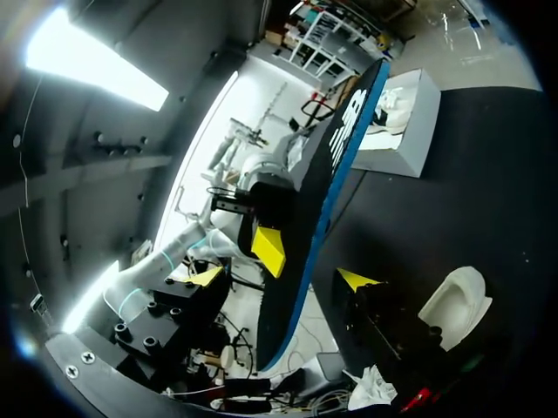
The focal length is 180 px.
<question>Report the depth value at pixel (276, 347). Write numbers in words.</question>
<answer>Eighty-nine millimetres.</answer>
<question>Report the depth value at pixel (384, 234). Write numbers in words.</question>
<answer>Three hundred sixty-five millimetres.</answer>
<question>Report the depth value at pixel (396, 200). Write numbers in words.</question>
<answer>Three hundred seventy-two millimetres.</answer>
